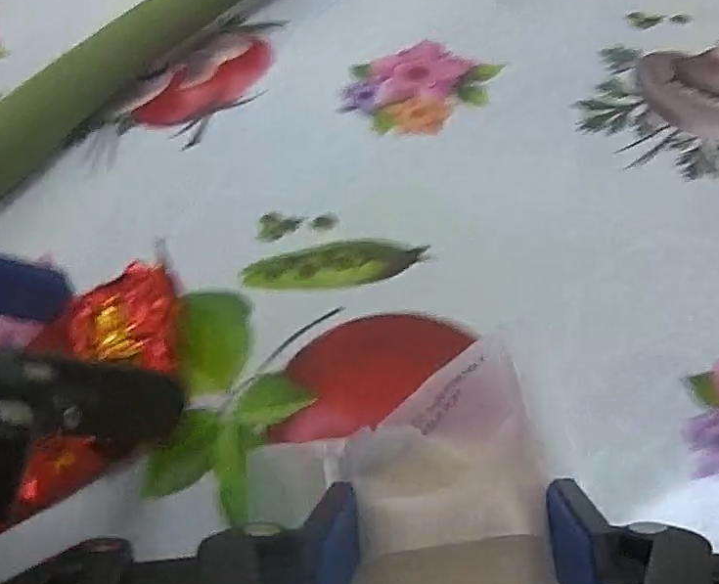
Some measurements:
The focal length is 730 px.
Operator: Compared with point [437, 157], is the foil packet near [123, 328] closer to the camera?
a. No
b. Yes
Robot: b
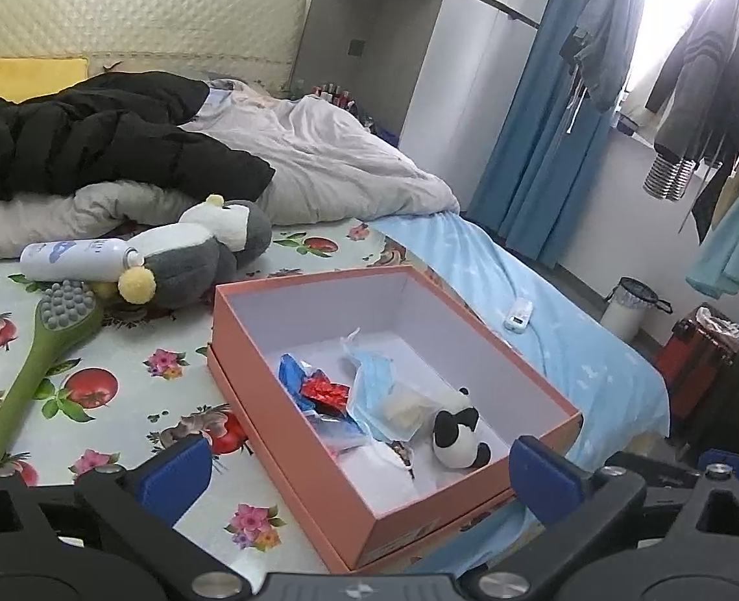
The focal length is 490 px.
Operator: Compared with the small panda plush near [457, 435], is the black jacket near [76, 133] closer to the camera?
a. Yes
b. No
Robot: b
